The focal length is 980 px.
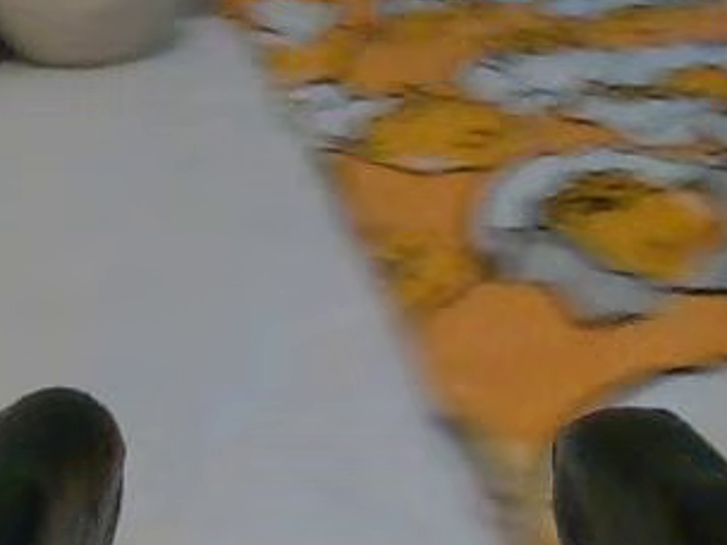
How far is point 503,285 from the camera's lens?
0.530 m

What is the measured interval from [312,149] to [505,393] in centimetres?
35.4

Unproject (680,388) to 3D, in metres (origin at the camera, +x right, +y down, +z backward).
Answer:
(0.135, 0.051, -0.434)

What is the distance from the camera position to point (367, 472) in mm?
417

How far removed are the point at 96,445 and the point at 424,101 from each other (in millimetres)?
739

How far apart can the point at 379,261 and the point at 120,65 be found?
52.8cm

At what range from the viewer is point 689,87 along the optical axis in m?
0.809

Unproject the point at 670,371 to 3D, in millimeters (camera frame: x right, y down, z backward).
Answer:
(136, 45, -448)

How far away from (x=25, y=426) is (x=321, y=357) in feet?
1.354

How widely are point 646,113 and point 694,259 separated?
9.54 inches

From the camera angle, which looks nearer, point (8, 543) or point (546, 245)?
point (8, 543)

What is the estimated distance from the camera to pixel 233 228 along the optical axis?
64.3 centimetres

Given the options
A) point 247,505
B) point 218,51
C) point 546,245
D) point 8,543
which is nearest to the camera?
point 8,543

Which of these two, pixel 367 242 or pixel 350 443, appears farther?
pixel 367 242

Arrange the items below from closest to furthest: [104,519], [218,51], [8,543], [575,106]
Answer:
[8,543] < [104,519] < [575,106] < [218,51]

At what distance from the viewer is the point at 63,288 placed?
58.3 cm

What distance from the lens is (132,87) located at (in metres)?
0.921

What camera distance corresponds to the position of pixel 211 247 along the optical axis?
619 millimetres

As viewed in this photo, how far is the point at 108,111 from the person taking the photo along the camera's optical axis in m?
0.867

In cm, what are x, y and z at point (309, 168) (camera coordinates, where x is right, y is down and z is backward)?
(-4.1, -7.5, -72.6)

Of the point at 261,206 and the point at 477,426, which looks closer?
the point at 477,426

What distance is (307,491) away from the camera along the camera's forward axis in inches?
16.02

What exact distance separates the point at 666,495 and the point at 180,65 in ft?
3.098
